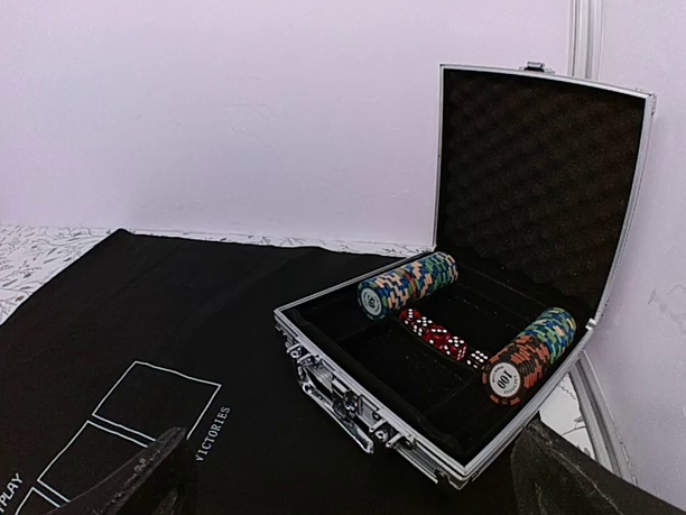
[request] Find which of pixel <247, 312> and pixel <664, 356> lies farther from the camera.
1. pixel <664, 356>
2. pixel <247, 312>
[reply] 2
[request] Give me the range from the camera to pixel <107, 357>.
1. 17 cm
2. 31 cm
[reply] 2
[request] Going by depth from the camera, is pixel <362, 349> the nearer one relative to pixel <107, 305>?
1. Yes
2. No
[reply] 1
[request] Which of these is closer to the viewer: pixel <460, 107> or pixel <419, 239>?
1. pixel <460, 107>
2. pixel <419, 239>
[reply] 1
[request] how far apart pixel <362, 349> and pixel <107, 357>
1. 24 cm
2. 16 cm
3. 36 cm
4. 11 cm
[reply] 1
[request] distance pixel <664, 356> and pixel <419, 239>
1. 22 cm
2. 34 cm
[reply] 2
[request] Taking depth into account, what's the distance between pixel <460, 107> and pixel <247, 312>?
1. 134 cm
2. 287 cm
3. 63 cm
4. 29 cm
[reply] 4
